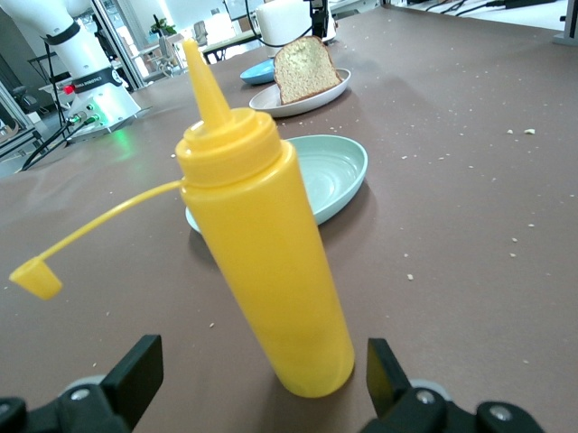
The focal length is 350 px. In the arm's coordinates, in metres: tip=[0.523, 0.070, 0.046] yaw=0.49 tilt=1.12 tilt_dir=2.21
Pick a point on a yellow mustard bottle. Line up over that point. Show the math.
Yellow mustard bottle: at (261, 252)
Where the gripper would land: (268, 345)
Offset right in the picture ≈ 0.017 m
Offset up in the picture ≈ -0.002 m
Picture right, in the arm's axes = (cos(yaw), sin(yaw)) = (cos(0.49), sin(0.49)) = (0.882, 0.471)
Picture up, in the arm's axes = (-sin(yaw), cos(yaw)) = (-0.471, 0.882)
Move = offset right · picture right + offset up · picture up = 0.017 · (0.882, 0.471) + (-0.002) · (-0.471, 0.882) = (0.016, 0.006) m
New position = tip + move = (0.523, 0.070) + (0.016, 0.006) = (0.539, 0.076) m
Distance to move = √(0.016² + 0.006²) = 0.017 m
Lined up to begin with (within 0.02 m)? 0.017 < 0.02, so yes
